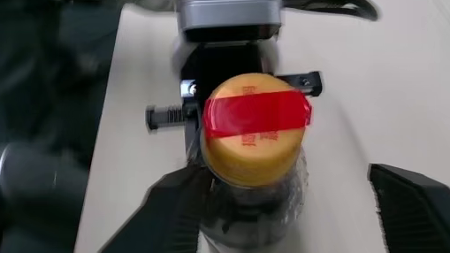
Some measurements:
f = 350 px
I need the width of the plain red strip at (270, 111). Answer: 1.2 centimetres.
